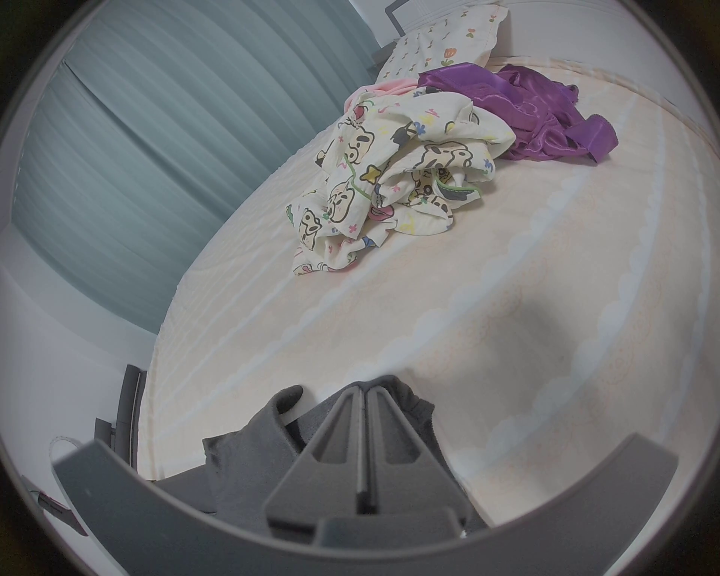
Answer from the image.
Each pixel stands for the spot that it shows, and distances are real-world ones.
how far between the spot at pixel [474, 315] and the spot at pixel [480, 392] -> 1.8 inches
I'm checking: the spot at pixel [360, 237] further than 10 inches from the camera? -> no
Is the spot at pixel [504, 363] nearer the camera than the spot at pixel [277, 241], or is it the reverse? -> the spot at pixel [504, 363]
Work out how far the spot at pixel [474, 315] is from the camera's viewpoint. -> 4.3 inches
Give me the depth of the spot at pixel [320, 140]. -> 26.5 inches
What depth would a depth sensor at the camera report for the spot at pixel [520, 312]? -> 3.7 inches
